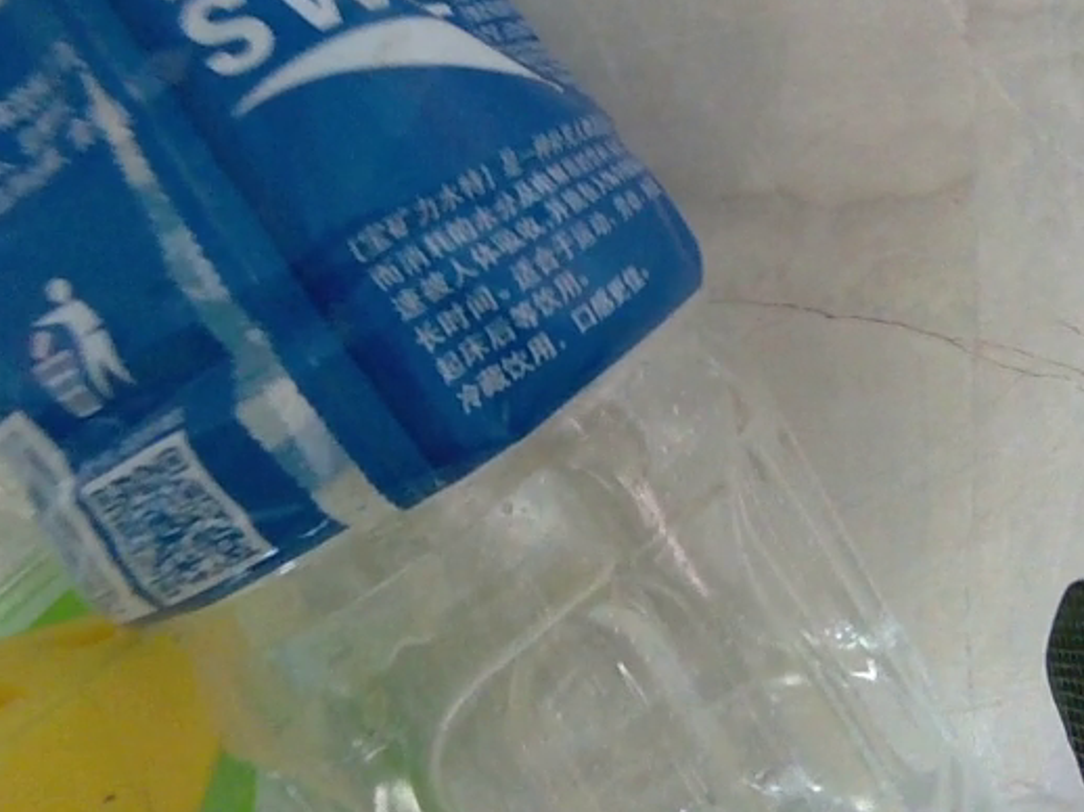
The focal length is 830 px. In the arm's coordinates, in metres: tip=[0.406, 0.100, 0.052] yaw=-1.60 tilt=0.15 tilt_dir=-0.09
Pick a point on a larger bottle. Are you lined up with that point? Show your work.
Larger bottle: pixel (340, 402)
Spot straight below the gripper: (639, 479)
Gap right in the image ~ -0.024 m
Gap up in the image ~ 0.035 m
Image right, in the arm's axes = (cos(yaw), sin(yaw)) = (cos(-1.60), sin(-1.60)) = (-0.029, -1.000)
Image up, in the arm's axes = (-sin(yaw), cos(yaw)) = (1.000, -0.029)
Move = gap right * image right + gap up * image up = -0.024 * (-0.029, -1.000) + 0.035 * (1.000, -0.029) = (0.036, 0.023) m
Goal = tip + move = (0.406, 0.100) + (0.036, 0.023) = (0.442, 0.123) m
Distance to move = sqrt(0.036**2 + 0.023**2) = 0.043 m
Lined up (within 0.02 m)? 0.043 >= 0.02, so no
